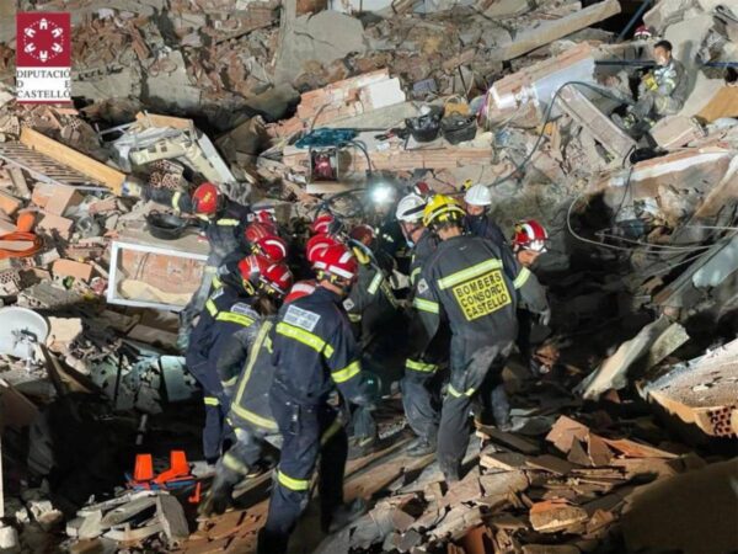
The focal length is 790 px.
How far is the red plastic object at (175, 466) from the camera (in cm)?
644.5
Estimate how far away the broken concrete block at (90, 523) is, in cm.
563.3
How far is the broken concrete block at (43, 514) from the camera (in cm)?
581.2
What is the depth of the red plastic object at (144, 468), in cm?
648.0
